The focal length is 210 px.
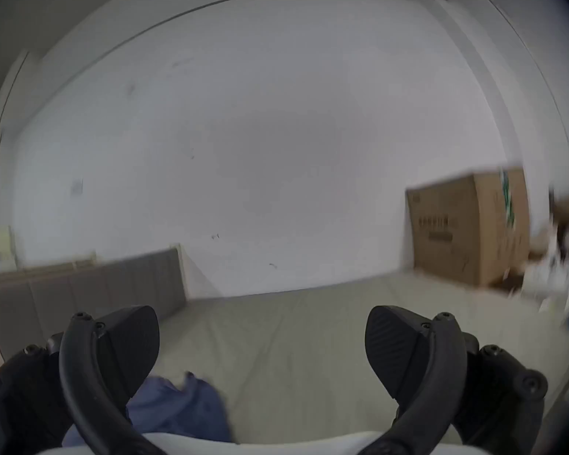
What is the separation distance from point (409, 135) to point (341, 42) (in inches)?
35.17

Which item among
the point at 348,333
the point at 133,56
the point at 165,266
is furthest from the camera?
the point at 133,56

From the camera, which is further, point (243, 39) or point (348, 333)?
point (243, 39)

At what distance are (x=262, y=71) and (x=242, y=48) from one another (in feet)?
1.041

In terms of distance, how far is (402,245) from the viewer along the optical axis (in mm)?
1257

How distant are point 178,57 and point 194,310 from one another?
6.228 feet

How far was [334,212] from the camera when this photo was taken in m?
1.245

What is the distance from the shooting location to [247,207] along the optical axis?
4.075 feet

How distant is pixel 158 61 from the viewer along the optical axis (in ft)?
3.875

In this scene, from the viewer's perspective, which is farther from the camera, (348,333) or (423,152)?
(423,152)

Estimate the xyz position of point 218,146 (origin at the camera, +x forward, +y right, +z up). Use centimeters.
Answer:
(122.3, -41.5, 51.5)

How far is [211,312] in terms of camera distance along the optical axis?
0.929m

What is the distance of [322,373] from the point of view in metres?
0.465

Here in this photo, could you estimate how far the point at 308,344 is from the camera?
2.039 ft

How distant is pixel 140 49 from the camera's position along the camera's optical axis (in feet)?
3.844

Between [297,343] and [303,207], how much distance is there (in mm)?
795

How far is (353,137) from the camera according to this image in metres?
1.221

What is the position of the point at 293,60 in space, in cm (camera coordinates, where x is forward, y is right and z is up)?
(119.1, 9.9, 119.5)

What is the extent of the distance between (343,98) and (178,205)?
1.322m

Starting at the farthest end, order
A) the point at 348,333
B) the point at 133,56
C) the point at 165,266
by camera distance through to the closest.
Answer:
the point at 133,56 → the point at 165,266 → the point at 348,333

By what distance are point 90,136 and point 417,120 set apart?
2.718m

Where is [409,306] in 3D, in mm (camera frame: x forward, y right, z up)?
(735, 519, -328)

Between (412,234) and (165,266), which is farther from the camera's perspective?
(412,234)
